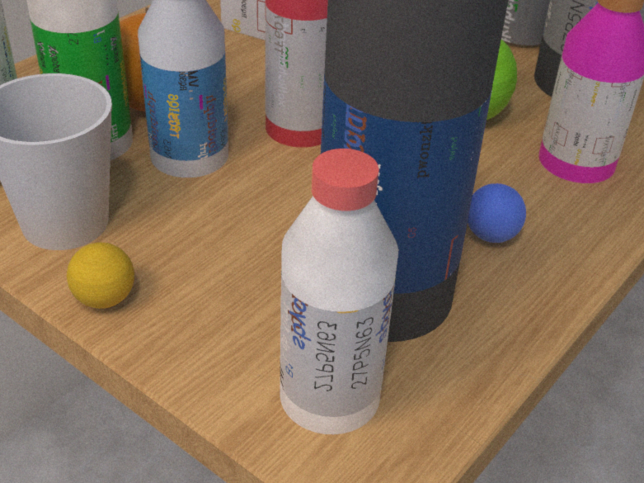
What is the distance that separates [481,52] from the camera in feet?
1.40

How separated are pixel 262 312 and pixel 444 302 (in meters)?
0.11

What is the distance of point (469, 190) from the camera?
0.49 metres

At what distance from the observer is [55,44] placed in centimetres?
60.3

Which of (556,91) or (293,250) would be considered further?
(556,91)

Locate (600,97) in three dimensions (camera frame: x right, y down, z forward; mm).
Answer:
(193, -99, 624)

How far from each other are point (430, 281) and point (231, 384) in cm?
12.7

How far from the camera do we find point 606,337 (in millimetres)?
1765

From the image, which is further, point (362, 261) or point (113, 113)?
point (113, 113)

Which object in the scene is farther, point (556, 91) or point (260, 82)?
point (260, 82)

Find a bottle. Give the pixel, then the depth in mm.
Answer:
(336,298), 421 mm

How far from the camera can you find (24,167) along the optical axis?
0.54m

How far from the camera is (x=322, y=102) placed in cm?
67.1

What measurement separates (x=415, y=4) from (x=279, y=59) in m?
0.26

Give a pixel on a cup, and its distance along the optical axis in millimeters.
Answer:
(59, 170), 542 millimeters

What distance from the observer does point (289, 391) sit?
18.93 inches

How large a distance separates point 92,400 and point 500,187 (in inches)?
46.15

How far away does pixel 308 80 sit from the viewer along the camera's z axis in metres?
0.66

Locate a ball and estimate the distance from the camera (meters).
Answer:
(496, 213), 0.588 meters

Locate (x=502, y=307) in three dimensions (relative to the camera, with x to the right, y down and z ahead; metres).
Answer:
(0.113, 0.041, 0.567)
